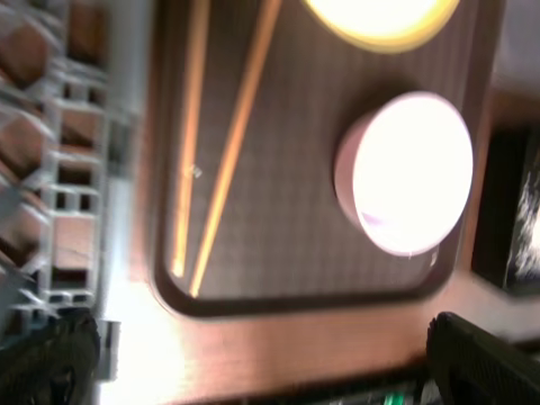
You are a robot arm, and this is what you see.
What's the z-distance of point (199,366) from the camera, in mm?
Depth: 292 mm.
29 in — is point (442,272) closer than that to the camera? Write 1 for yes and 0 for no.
1
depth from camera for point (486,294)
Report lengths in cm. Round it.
About 42 cm from the camera.
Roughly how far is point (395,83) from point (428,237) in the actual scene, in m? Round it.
Looks like 0.14 m.
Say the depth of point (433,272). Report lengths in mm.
Looks like 377 mm.
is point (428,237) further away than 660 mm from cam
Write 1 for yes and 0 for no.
0
